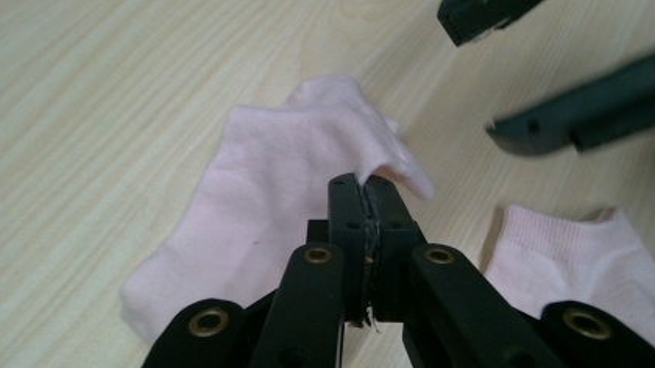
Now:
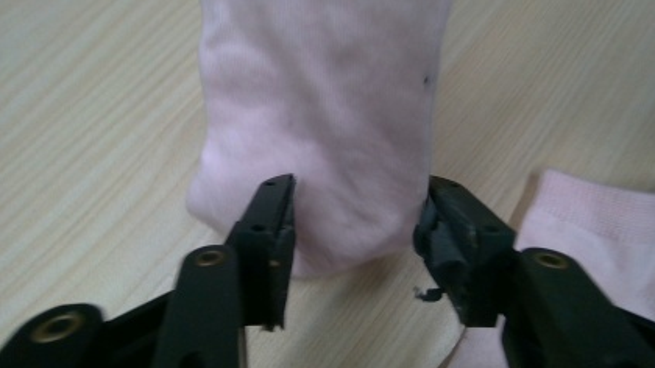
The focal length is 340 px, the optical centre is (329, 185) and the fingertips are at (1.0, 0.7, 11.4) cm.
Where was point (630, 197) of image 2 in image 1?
[575, 226]
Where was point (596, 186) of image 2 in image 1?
[550, 218]
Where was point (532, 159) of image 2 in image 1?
[496, 193]
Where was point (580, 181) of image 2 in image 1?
[537, 214]
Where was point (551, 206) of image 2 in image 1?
[516, 237]
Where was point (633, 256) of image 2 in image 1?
[580, 275]
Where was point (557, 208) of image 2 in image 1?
[520, 238]
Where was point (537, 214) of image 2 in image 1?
[505, 244]
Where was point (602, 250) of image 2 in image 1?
[557, 271]
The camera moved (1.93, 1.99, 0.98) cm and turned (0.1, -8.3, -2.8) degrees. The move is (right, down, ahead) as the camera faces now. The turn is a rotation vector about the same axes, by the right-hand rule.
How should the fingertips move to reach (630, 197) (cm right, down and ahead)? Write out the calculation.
In image 1: (575, 226)
Lens distortion: small
Corrected for the turn = (575, 226) rotated by (-0.1, 8.3, 2.8) degrees = (657, 247)
Parallax in y = 247 - 197 = 50 px
Pixels from centre = 247 - 185 = 62 px
Depth = (focal length × move down - pixels from centre × move ahead) / parallax = (340 × 1.99 - 62 × 0.98) / 50 = (676.6 - 60.76) / 50 = 615.84 / 50 = 12.3 cm
Right of the camera = (x - centre x) × depth / focal length = (630 - 329) × 12.3 / 340 = 10.9 cm
Down from the camera = (y - centre y) × depth / focal length = (197 - 185) × 12.3 / 340 = 0.4 cm
Offset = (right, down, depth) - fingertips = (10.9, 0.4, 12.3) - (1.0, 0.7, 11.4) = (9.9, -0.3, 0.9) cm
Is that point where the fingertips would close? no
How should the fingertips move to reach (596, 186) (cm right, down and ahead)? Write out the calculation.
In image 1: (550, 218)
Lens distortion: small
Corrected for the turn = (550, 218) rotated by (-0.1, 8.3, 2.8) degrees = (626, 236)
Parallax in y = 236 - 186 = 50 px
Pixels from centre = 236 - 185 = 51 px
Depth = (focal length × move down - pixels from centre × move ahead) / parallax = (340 × 1.99 - 51 × 0.98) / 50 = (676.6 - 49.98) / 50 = 626.62 / 50 = 12.5 cm
Right of the camera ≈ 10.0 cm
Down from the camera ≈ 0.0 cm
Offset = (right, down, depth) - fingertips = (10.0, 0.0, 12.5) - (1.0, 0.7, 11.4) = (9.0, -0.7, 1.1) cm
Is that point where the fingertips would close? no
